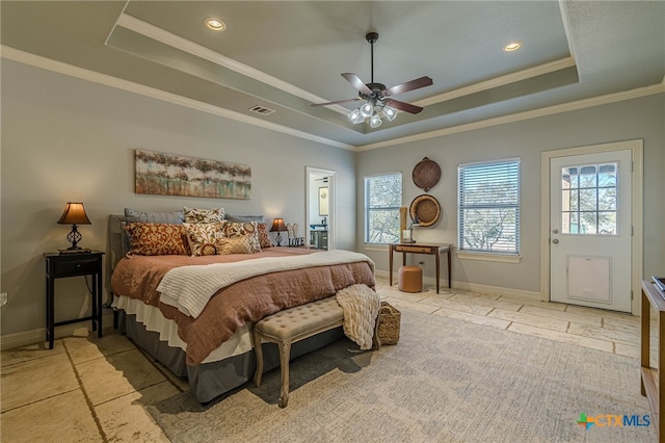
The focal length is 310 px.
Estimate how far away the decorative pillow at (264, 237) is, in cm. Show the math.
Endpoints: (260, 222), (267, 247)
Actual size ≈ 35.6 cm
Apparent size = √((267 − 260)² + (247 − 222)²) = 26 px
Depth = focal length × actual size / apparent size = 310 × 35.6 / 26 = 424.5 cm
